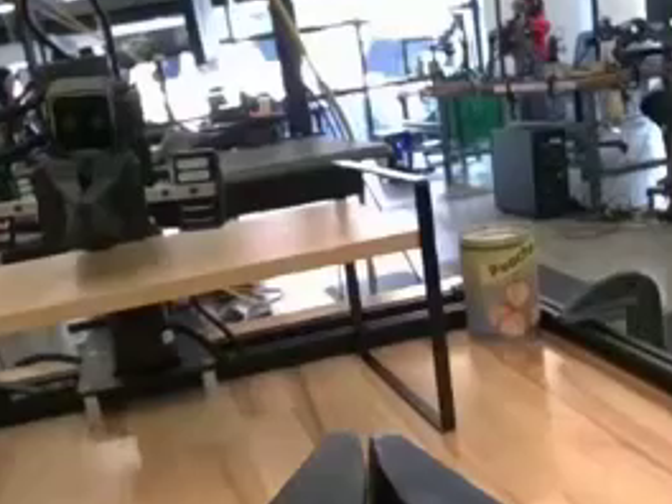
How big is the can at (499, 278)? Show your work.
Real size ≈ 9.7 cm
Endpoints: (496, 225), (503, 334)
Size in the image = √((503 - 496)² + (334 - 225)²) = 109 px
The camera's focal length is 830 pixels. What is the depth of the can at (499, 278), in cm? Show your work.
Distance = focal length × real size / size in the image = 830 × 9.7 / 109 = 73.9 cm
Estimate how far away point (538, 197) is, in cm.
505.6
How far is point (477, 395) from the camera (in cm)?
64.2
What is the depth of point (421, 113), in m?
5.155
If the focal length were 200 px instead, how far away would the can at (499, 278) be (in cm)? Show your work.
Distance = focal length × real size / size in the image = 200 × 9.7 / 109 = 17.8 cm
